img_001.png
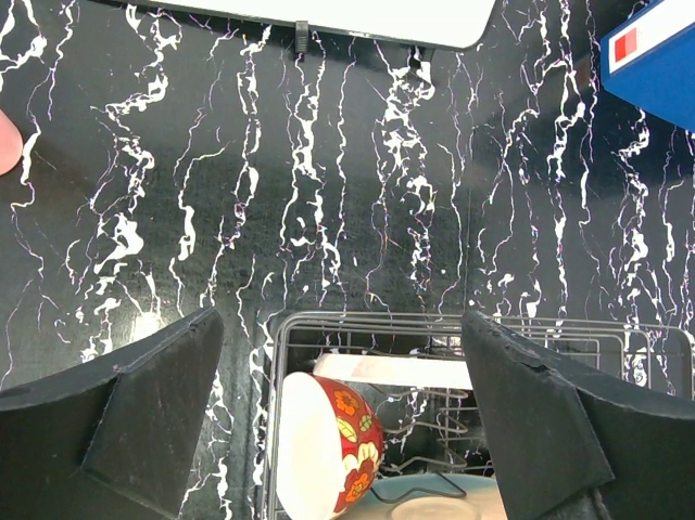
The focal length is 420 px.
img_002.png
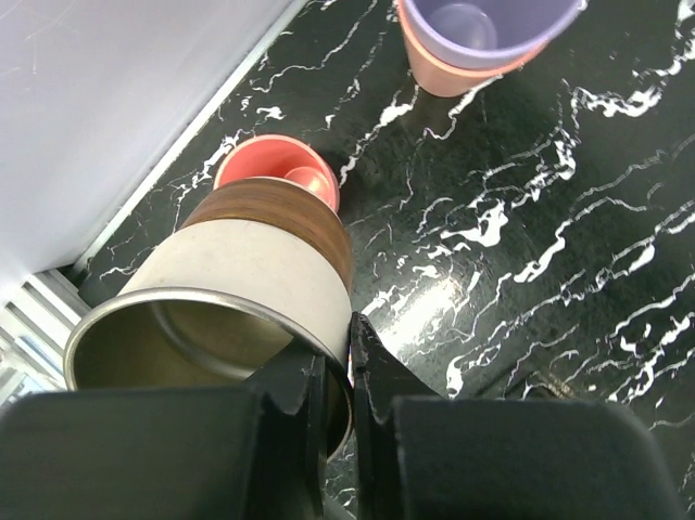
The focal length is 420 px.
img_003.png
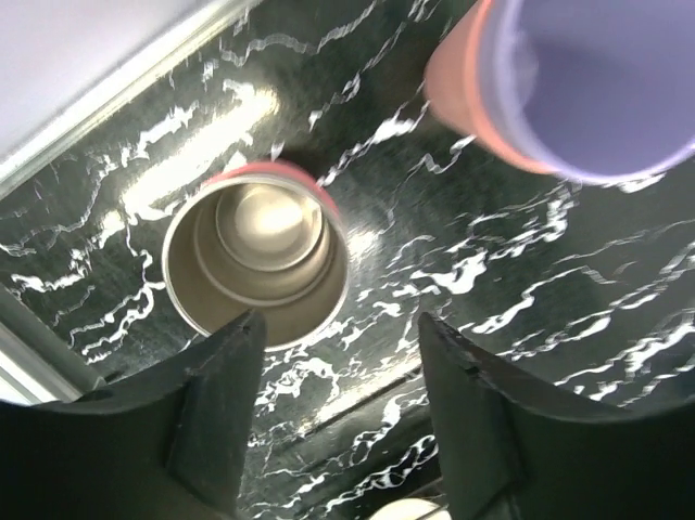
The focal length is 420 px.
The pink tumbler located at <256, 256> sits eleven inches from the camera.
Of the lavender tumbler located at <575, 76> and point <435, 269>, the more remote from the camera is point <435, 269>.
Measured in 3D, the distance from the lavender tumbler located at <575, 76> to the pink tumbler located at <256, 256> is eight inches.
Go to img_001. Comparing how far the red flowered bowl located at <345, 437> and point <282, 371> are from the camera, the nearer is the red flowered bowl located at <345, 437>.
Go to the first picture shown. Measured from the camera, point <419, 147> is nineteen inches away.
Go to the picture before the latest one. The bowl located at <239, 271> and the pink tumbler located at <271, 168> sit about nine inches from each other.
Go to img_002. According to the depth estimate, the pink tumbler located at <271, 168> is twelve inches from the camera.
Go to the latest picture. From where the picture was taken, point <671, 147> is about six inches away.
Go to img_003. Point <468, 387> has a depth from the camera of four inches.
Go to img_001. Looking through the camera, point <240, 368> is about sixteen inches away.
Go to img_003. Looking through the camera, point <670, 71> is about six inches away.
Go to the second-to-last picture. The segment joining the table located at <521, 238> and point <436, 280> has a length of three inches.
